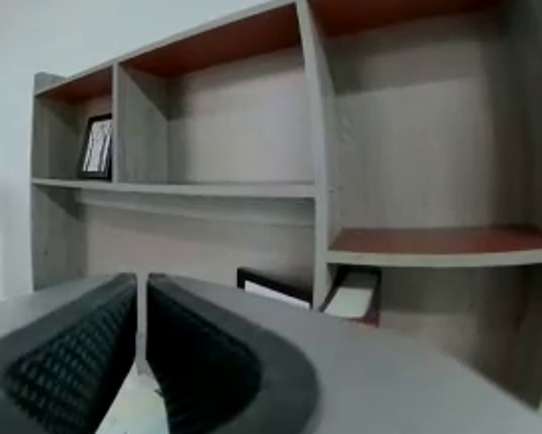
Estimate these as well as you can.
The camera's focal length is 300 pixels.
Distance between the point at 262,12 and the point at 150,381 please
Give it in cm. Best guess: 59.1 cm.
How much distance separates the camera from the point at 361,44, in cm? About 39.5 cm from the camera.
Depth to the point at 150,381, please. Give it in cm. The depth is 49.3 cm.
Which is more close to camera, the point at 337,255 or the point at 244,92? The point at 337,255 is the nearer one.
What's the distance to the point at 24,164 from the camera position, in cm? Its depth is about 76.0 cm.
